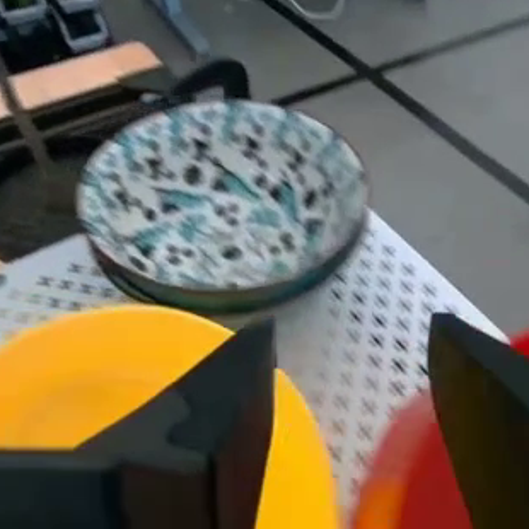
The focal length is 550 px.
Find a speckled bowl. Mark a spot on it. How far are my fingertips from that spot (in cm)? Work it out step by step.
Where the fingertips would meet: at (348, 337), depth ≈ 10.9 cm
Speckled bowl: at (220, 197), depth ≈ 28.4 cm
Ahead = object depth - fingertip depth = 28.4 - 10.9 = 17.5 cm
Right of the fingertips ≈ -4.8 cm
Down from the fingertips ≈ -4.2 cm
Straight-line distance = sqrt(ahead^2 + right^2 + down^2) = sqrt(17.5^2 + (-4.8)^2 + (-4.2)^2) = 18.6 cm
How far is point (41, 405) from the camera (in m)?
0.164
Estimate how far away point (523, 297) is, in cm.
146.9
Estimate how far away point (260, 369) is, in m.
0.083
